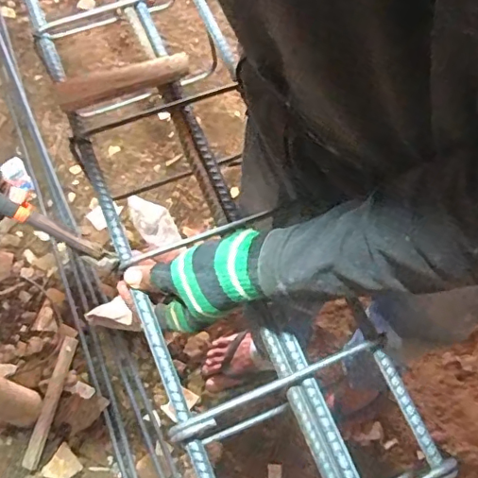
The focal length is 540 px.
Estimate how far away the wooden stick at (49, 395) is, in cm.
122.2
